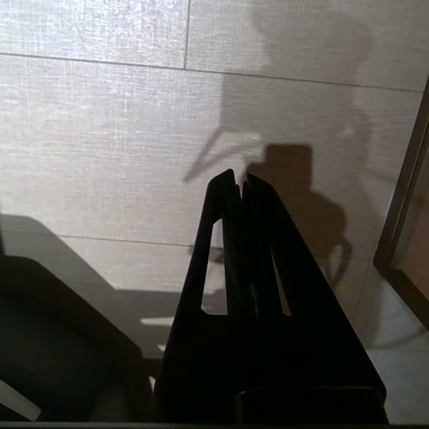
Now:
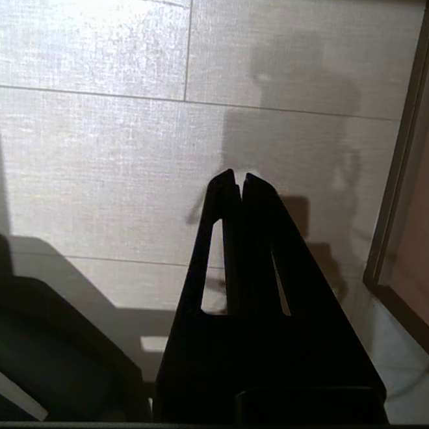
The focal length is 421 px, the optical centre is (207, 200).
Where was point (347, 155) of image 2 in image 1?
[362, 130]
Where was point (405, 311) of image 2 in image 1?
[419, 299]
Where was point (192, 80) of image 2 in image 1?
[193, 45]
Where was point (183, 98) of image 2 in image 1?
[183, 66]
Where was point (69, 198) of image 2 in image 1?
[61, 175]
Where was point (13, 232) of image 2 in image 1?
[2, 210]
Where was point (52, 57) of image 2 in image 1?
[35, 18]
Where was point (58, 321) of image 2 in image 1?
[54, 301]
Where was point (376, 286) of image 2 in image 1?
[387, 269]
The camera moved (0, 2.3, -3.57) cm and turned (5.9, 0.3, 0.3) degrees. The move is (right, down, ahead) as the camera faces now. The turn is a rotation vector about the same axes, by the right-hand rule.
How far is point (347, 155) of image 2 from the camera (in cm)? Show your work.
Match in image 1: (362, 130)
Lens distortion: small
Without the rotation = (362, 130) rotated by (-5.9, -0.3, -0.3) degrees = (357, 173)
Shift in y = 173 − 155 = 18 px
Pixels from centre = 173 − 200 = -27 px
Depth = (focal length × move down − pixels from centre × move ahead) ÷ shift = (421 × 2.3 − (-27) × (-3.57)) ÷ 18 = (968.3 − 96.39) ÷ 18 = 871.91 ÷ 18 = 48.4 cm
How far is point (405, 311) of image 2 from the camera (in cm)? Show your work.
Match in image 1: (419, 299)
Lens distortion: small
Without the rotation = (419, 299) rotated by (-5.9, -0.3, -0.3) degrees = (423, 345)
Shift in y = 345 − 311 = 34 px
Pixels from centre = 345 − 200 = 145 px
Depth = (focal length × move down − pixels from centre × move ahead) ÷ shift = (421 × 2.3 − 145 × (-3.57)) ÷ 34 = (968.3 − (-517.65)) ÷ 34 = 1485.95 ÷ 34 = 43.7 cm
